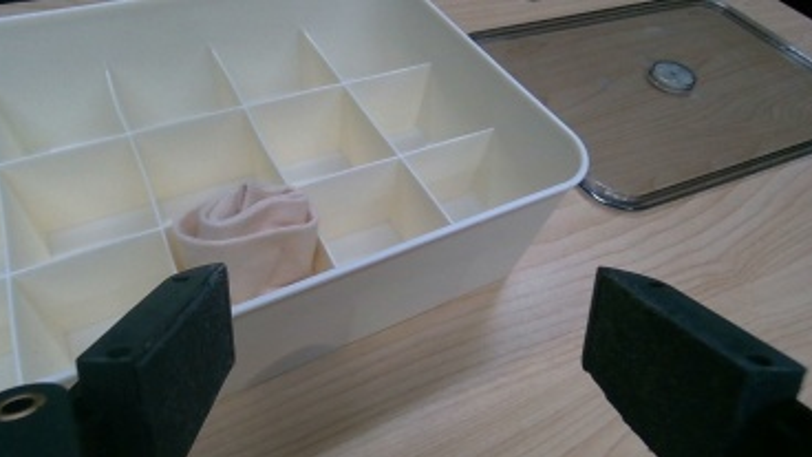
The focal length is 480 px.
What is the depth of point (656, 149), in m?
0.332
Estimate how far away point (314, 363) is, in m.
0.223
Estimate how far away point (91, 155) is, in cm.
22.6
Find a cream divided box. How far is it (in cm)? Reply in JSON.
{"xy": [91, 115], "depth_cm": 27.5}
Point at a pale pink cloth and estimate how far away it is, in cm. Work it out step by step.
Pixel: (250, 230)
Endpoints: (184, 265), (314, 216)
Apparent size = √((314 − 184)² + (265 − 216)²) = 139 px
Real size ≈ 5.4 cm
Depth = focal length × real size ÷ apparent size = 480 × 5.4 ÷ 139 = 18.6 cm
